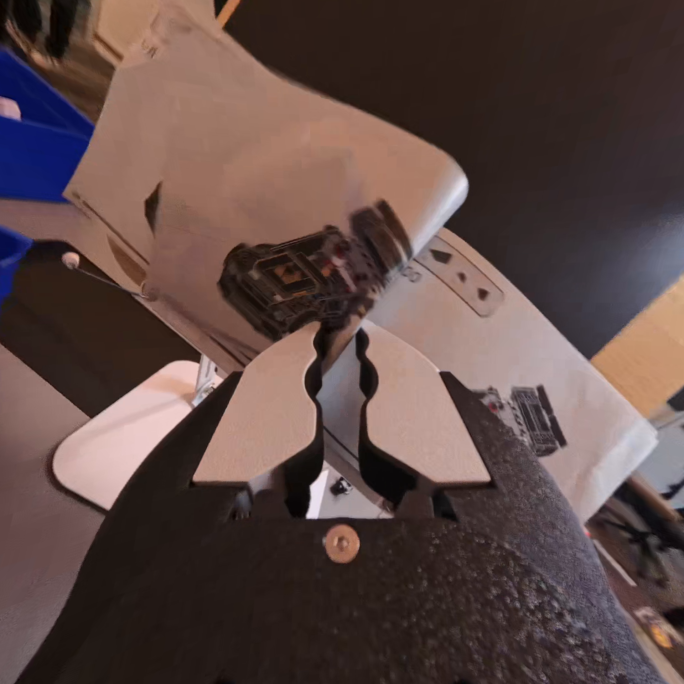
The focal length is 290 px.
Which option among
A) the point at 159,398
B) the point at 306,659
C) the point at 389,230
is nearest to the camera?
the point at 306,659

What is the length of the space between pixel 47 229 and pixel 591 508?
1.976ft

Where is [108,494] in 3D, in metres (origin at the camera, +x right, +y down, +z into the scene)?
(-0.176, 0.115, 0.217)

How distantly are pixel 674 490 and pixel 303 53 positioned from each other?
4589 mm

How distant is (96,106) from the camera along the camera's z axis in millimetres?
2568

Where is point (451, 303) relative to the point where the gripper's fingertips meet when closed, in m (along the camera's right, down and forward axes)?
(0.058, -0.012, 0.007)

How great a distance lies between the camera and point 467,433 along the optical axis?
0.243 feet

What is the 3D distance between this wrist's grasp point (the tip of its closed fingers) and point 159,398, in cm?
24.5

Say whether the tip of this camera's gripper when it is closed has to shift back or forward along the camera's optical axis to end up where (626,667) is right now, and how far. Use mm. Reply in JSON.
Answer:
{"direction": "back", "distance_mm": 104}

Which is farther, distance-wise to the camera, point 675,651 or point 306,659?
point 675,651

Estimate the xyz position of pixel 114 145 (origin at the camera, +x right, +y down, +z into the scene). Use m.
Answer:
(-0.125, -0.108, 0.157)

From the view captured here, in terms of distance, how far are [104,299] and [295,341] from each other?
0.353 metres

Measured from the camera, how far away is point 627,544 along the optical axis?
8.451ft

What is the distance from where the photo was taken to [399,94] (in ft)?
0.507

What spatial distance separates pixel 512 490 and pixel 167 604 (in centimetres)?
6.6

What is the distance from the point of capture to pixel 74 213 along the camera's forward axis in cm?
41.0

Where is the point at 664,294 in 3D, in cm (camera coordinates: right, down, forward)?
(17.5, -2.6, 15.6)

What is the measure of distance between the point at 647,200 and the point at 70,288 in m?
0.498

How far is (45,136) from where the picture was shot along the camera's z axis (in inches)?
13.13

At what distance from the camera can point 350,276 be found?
12.3 centimetres

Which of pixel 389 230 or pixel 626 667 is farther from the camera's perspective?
pixel 389 230

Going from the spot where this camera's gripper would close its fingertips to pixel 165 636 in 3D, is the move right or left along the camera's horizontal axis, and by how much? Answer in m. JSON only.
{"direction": "left", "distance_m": 0.024}

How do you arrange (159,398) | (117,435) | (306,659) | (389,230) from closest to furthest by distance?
(306,659) → (389,230) → (117,435) → (159,398)

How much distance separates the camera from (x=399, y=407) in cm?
8.2

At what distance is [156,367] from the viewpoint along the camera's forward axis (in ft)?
1.051

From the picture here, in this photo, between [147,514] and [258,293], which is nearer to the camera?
[147,514]

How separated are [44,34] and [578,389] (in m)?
4.782
